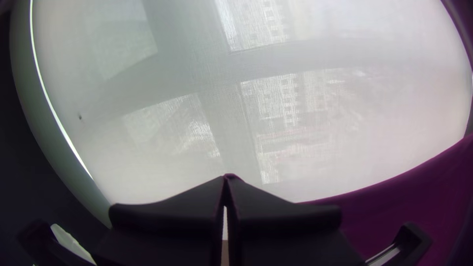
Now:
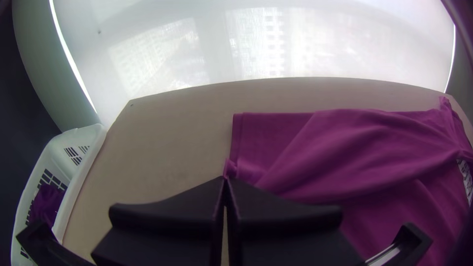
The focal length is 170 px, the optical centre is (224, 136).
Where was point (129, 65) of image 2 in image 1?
[125, 157]
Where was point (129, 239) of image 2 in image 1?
on the gripper
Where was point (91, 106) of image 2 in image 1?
[95, 183]
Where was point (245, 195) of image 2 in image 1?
on the gripper
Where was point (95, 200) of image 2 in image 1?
out of view
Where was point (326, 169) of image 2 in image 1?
out of view
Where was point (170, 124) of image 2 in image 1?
out of view
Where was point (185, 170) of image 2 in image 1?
out of view
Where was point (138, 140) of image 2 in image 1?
out of view
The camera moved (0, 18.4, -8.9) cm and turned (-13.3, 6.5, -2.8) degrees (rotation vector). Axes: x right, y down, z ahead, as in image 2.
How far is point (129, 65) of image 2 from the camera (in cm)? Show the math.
Same point in image 1: (125, 157)
Lens distortion: too large to triangulate
Depth ≈ 45.7 cm
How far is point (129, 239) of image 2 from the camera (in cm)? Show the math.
Same point in image 1: it moves with the camera, so can't triangulate
Depth ≈ 3.5 cm
